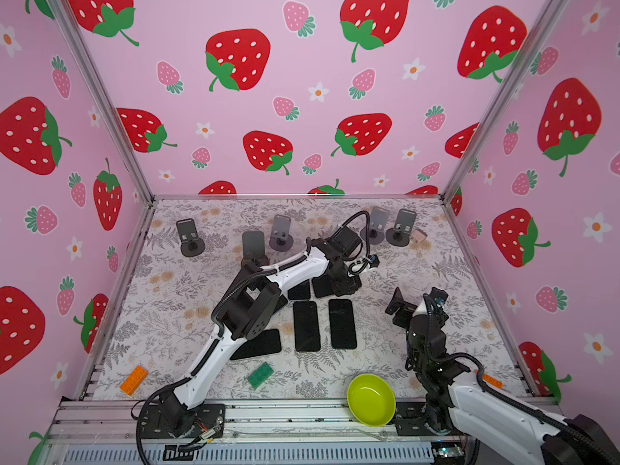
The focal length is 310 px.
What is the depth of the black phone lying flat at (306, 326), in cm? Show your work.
Physical size ~ 14.4 cm
Edges: (304, 300), (307, 351)
Size in pixels = sqrt((307 - 304)**2 + (351 - 300)**2) = 51 px
Distance from the camera = focal length * physical size / size in pixels = 310 * 14.4 / 51 = 87.5 cm
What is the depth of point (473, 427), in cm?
59.3
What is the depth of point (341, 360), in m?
0.849
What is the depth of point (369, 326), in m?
0.907
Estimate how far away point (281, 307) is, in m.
0.933
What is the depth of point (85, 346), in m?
0.877
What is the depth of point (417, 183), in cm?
123.1
